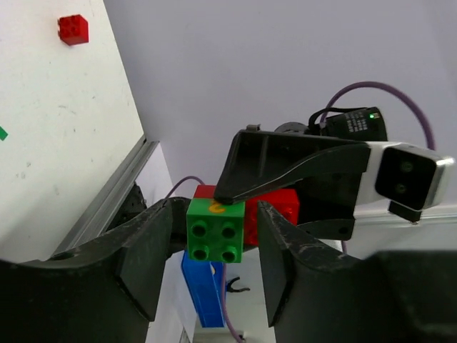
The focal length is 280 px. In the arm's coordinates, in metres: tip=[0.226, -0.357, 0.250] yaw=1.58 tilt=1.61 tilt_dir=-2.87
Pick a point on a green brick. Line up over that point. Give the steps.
Green brick: pixel (215, 231)
Where the gripper would land: left of the picture
Error right in the picture ≈ 0.017 m
Error up in the picture ≈ -0.002 m
Picture right, in the arm's axes = (cos(yaw), sin(yaw)) = (cos(1.58), sin(1.58)) = (-0.009, 1.000)
Picture up, in the arm's axes = (-sin(yaw), cos(yaw)) = (-1.000, -0.009)
Move = error right × picture right + error up × picture up = 0.017 × (-0.009, 1.000) + (-0.002) × (-1.000, -0.009) = (0.002, 0.017) m
Goal = tip + move = (0.226, -0.357) + (0.002, 0.017) = (0.228, -0.340) m
Distance to move = √(0.002² + 0.017²) = 0.017 m
Lined up to begin with (within 0.02 m)? 0.017 < 0.02, so yes
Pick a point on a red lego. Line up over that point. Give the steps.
Red lego: pixel (73, 26)
Where the gripper would land: left of the picture
Error right in the picture ≈ -0.077 m, after correcting for the viewing angle (in raw pixels, the point is right of the landing spot)
Error up in the picture ≈ 0.315 m
Picture right, in the arm's axes = (cos(yaw), sin(yaw)) = (cos(1.58), sin(1.58)) = (-0.009, 1.000)
Picture up, in the arm's axes = (-sin(yaw), cos(yaw)) = (-1.000, -0.009)
Move = error right × picture right + error up × picture up = -0.077 × (-0.009, 1.000) + 0.315 × (-1.000, -0.009) = (-0.314, -0.080) m
Goal = tip + move = (0.226, -0.357) + (-0.314, -0.080) = (-0.088, -0.437) m
Distance to move = √((-0.314)² + (-0.080)²) = 0.324 m
Lined up to begin with (within 0.02 m)? 0.324 ≥ 0.02, so no
